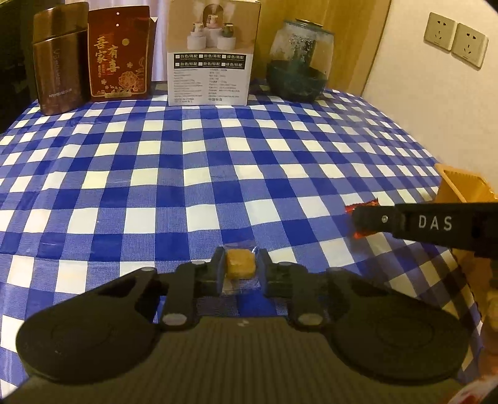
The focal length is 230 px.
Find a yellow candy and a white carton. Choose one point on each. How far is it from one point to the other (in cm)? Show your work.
Yellow candy: pixel (239, 264), depth: about 13.7 cm
White carton: pixel (212, 59), depth: about 30.1 cm
Difference in the image plane: about 24.9 cm
Depth difference = 30.1 - 13.7 = 16.4 cm
Distance = sqrt(difference in the image plane^2 + depth difference^2) = sqrt(24.9^2 + 16.4^2) = 29.8 cm
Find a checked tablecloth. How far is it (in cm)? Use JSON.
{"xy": [218, 149], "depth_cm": 26.8}
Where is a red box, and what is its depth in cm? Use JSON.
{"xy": [118, 53], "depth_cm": 27.7}
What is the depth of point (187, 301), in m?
0.069
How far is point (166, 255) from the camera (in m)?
0.163
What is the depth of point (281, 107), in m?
0.382
